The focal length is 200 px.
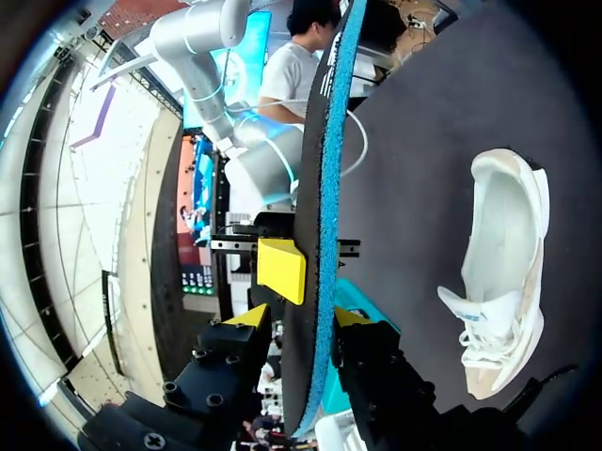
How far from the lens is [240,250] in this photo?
0.163 m

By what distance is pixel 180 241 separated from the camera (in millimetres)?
5573

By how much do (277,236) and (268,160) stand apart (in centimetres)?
18.6

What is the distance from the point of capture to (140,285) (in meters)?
3.988

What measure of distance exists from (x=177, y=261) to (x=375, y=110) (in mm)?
6574

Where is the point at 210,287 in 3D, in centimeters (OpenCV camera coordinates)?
(-308.1, 200.7, 620.0)

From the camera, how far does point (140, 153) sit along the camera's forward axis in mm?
3712

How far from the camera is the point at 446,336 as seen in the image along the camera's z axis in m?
0.231

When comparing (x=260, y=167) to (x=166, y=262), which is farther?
(x=166, y=262)

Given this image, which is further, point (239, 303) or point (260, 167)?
point (239, 303)

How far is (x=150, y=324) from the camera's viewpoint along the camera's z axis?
13.333ft

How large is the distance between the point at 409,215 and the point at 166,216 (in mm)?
6220

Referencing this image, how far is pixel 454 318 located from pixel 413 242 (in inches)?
7.15

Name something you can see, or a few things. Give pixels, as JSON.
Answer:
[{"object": "white shoe", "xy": [504, 272]}]

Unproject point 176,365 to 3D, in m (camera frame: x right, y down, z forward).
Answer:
(-4.060, 4.493, 4.470)

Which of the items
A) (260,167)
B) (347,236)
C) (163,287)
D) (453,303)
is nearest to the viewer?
(453,303)

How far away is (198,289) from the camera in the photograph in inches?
238.67

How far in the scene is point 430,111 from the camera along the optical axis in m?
0.276
